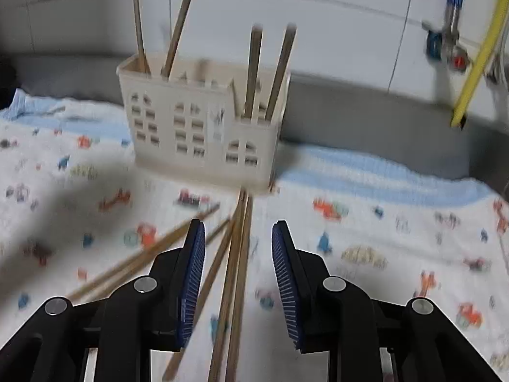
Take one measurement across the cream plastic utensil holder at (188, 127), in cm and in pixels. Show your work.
Actual size ≈ 14.9 cm
Edge pixels: (186, 177), (205, 59)
Apparent size = √((205 - 186)² + (177 - 59)²) = 120 px
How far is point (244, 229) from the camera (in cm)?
32.7
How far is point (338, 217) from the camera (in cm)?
34.7
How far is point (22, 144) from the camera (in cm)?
42.9
